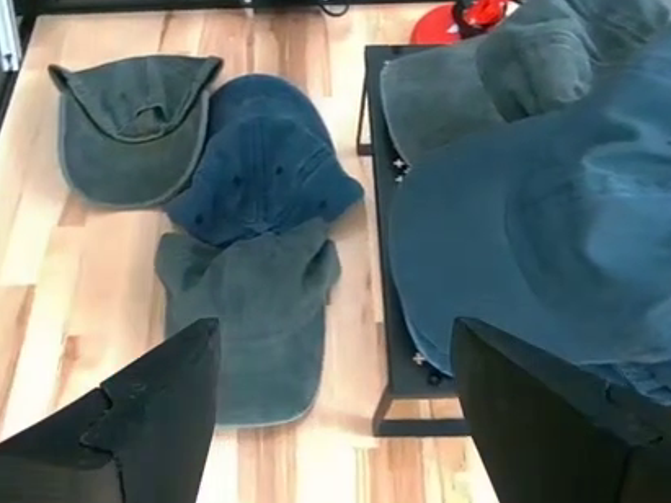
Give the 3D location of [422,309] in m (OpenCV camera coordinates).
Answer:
(0.052, 0.035, 0.330)

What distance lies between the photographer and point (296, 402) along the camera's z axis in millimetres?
467

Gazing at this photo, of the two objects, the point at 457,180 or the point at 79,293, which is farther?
the point at 79,293

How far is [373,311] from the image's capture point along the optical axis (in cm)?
53.9

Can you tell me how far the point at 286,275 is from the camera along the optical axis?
47.5 centimetres

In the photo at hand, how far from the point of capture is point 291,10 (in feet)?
2.437

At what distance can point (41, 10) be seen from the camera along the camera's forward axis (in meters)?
0.721

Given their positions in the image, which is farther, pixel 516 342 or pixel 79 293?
pixel 79 293

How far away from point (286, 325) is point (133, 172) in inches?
10.80

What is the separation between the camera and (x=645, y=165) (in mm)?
289

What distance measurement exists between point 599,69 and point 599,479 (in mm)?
408

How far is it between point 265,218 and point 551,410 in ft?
1.688

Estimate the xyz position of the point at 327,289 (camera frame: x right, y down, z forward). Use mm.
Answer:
(-9, 38, 532)

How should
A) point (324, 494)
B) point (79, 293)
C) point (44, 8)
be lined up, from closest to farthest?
point (324, 494)
point (79, 293)
point (44, 8)

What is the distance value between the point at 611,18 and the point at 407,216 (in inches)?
9.29

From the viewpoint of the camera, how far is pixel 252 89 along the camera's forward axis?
62.1 centimetres

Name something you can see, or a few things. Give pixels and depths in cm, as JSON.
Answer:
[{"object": "grey-green cap", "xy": [244, 320], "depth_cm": 46.4}, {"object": "blue cap", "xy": [258, 165], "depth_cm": 57.8}]

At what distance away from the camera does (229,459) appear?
18.39 inches
